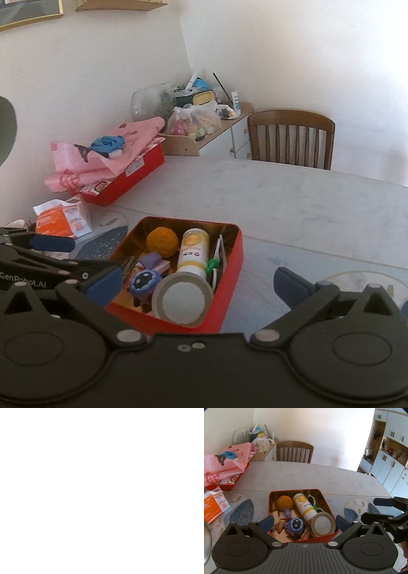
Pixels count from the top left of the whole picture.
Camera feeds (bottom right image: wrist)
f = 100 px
Check whether the distance from the camera to the wooden chair at (295, 452) is below 700 mm. Answer yes or no.
No
Please give distance of the red tin box at (323, 504) from the wooden chair at (295, 452).
About 1002 mm
The red tin box at (323, 504) or point (313, 569), farther from camera?
The red tin box at (323, 504)
